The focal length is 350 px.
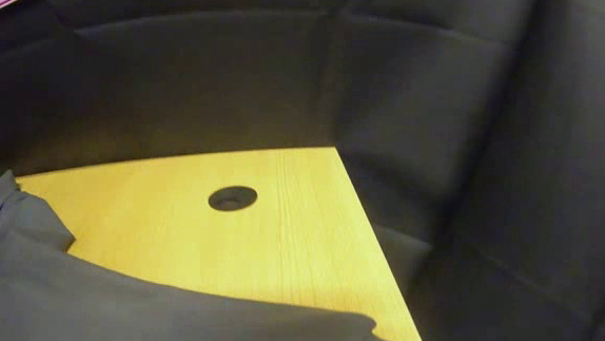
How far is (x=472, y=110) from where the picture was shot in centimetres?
40.0

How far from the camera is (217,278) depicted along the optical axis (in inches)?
9.22

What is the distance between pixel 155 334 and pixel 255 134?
328mm

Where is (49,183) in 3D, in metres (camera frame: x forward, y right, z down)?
(0.408, -0.386, 0.000)

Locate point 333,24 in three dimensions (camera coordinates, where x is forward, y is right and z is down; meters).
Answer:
(0.368, 0.031, -0.198)

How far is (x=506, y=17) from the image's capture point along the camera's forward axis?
334 millimetres

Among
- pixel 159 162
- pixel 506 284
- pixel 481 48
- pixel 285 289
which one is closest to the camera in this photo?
pixel 285 289

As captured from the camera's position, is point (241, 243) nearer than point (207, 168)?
Yes

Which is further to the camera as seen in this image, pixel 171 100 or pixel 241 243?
pixel 171 100

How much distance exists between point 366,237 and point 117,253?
0.224 m

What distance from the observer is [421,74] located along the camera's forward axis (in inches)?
15.71

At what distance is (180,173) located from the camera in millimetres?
407

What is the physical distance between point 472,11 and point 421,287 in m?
0.450

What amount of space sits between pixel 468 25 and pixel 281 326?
1.387 feet

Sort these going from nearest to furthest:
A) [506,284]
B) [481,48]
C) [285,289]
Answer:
[285,289]
[506,284]
[481,48]

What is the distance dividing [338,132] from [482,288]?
11.80 inches

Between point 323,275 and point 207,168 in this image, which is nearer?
point 323,275

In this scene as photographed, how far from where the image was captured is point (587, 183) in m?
0.253

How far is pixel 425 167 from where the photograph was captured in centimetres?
44.6

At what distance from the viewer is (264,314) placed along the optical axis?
20.1 centimetres

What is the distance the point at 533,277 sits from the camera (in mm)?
291

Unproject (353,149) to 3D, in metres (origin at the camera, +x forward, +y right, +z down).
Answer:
(0.468, 0.070, -0.034)

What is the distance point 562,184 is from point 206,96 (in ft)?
1.410
